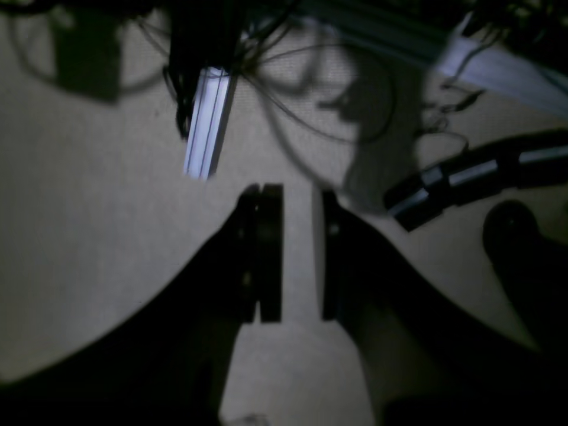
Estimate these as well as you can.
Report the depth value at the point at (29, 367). 130.8 centimeters
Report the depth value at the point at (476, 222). 74.2 centimeters
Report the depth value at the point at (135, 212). 88.5 centimeters
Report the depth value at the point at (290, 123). 70.7 centimeters
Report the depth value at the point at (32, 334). 120.1 centimeters
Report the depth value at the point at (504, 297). 83.1 centimeters
